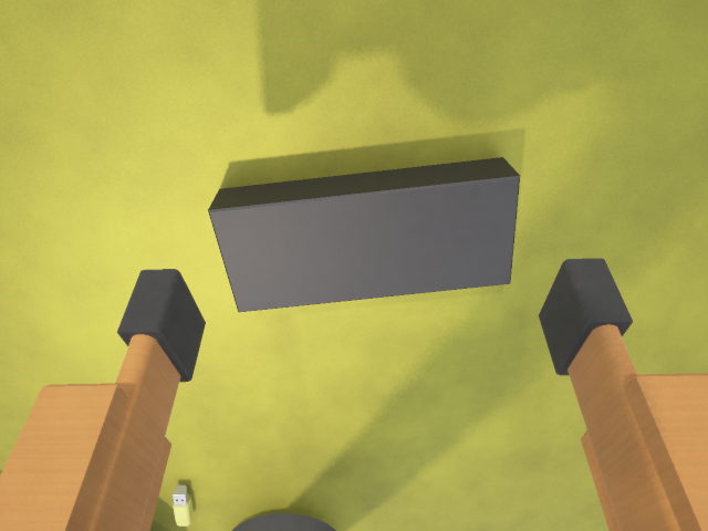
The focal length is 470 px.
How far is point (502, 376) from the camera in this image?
27.4cm

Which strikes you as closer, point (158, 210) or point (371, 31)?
point (371, 31)

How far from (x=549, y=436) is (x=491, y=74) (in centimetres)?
23.3

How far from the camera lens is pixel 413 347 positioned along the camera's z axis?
0.259m

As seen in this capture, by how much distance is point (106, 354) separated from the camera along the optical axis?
0.254 meters

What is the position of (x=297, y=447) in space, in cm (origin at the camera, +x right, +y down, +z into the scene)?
(-3.7, 11.7, 30.1)

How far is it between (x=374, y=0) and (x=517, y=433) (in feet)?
0.859

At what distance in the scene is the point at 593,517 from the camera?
35.7 cm

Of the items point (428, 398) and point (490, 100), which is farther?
point (428, 398)

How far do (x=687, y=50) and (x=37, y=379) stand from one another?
13.81 inches

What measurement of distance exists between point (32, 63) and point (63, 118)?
21mm

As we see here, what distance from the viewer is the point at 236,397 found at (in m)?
0.275

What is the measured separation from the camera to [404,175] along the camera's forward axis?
0.643 feet

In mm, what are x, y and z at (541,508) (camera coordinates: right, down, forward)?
(140, 181, 348)

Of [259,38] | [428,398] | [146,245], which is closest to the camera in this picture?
[259,38]

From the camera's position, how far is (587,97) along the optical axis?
0.191 meters

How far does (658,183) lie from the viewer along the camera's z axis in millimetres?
212
